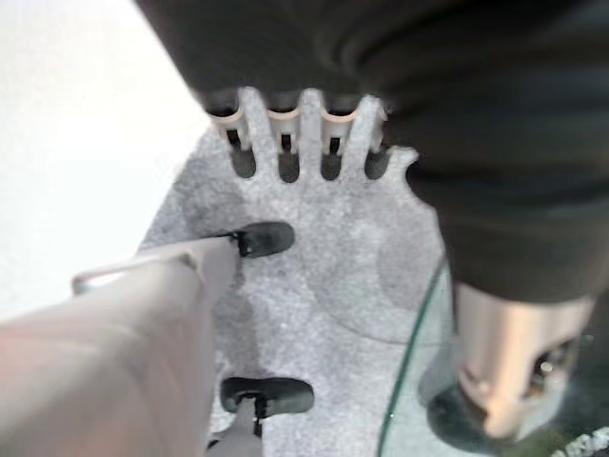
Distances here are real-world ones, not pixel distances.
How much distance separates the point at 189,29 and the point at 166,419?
0.116 meters

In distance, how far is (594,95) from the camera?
0.039 metres

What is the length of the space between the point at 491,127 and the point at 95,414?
11.0cm

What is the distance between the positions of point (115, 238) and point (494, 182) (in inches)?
27.62

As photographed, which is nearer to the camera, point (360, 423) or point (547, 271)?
point (547, 271)

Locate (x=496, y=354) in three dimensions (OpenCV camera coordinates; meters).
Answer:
(0.054, 0.032, 0.088)

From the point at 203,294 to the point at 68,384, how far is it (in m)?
0.144

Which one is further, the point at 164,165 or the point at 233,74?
the point at 164,165

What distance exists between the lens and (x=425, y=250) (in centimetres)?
67.9

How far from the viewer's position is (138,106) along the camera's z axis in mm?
592

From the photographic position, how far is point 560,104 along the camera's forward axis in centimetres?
4.1

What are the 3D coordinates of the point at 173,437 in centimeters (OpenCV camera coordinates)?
(-4.9, 6.8, 10.7)

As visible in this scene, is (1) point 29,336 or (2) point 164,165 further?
(2) point 164,165

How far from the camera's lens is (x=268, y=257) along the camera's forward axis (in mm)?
638

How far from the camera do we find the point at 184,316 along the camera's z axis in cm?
15.9

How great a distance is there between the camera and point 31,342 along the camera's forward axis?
0.295ft

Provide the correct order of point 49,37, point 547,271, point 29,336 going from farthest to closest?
point 49,37 > point 29,336 > point 547,271

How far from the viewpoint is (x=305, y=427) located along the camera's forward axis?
2.179 ft

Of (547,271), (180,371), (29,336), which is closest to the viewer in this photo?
(547,271)

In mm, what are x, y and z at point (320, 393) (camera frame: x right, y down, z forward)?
(18, 326, 665)

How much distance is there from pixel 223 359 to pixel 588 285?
0.670 metres

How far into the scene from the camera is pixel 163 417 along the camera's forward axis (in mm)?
104

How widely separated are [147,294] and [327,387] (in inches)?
23.61
